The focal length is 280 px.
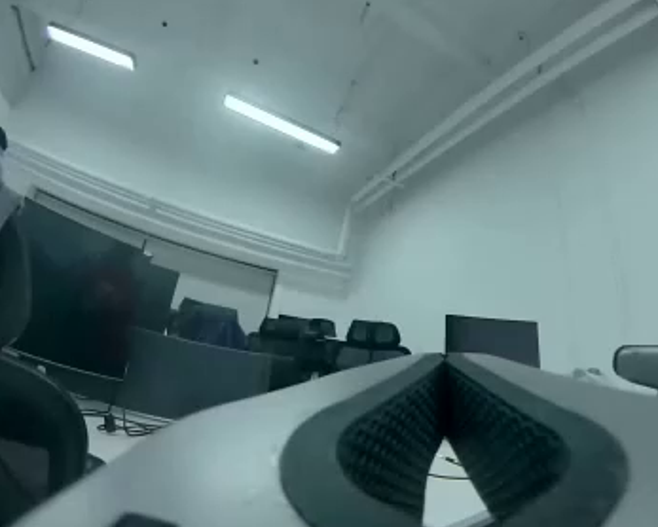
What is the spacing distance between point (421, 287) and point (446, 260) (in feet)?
1.225

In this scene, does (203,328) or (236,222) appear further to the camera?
(236,222)

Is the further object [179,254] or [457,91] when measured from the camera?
[179,254]

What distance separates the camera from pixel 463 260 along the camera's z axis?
2116mm

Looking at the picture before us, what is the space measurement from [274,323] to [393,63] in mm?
2554

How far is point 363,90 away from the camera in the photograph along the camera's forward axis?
2.564 meters

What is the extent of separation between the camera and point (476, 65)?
1783 millimetres

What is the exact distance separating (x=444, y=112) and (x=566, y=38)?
62.10 inches

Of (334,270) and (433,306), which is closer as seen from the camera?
(433,306)

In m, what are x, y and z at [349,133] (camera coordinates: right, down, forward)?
(0.182, -1.533, 3.231)

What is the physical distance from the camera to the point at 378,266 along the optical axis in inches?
135.60

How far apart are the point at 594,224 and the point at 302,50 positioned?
2.807 m

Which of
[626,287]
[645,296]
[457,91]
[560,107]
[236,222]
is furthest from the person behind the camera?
[236,222]

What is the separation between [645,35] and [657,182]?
118.5 cm

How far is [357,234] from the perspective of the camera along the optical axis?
13.705ft

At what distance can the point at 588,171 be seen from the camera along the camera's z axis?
1.172 meters

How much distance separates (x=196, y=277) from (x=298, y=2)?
327.9cm

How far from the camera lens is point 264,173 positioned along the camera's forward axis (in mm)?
4019

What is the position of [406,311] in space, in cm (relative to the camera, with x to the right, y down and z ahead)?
(71.6, 47.9, 270.2)

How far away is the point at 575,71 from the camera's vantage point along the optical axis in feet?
4.137

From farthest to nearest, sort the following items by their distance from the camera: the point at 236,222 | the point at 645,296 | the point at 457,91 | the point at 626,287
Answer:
the point at 236,222, the point at 457,91, the point at 626,287, the point at 645,296

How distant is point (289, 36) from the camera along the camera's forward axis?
2.205 metres

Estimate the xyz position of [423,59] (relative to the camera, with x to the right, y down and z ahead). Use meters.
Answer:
(0.717, -1.782, 2.008)
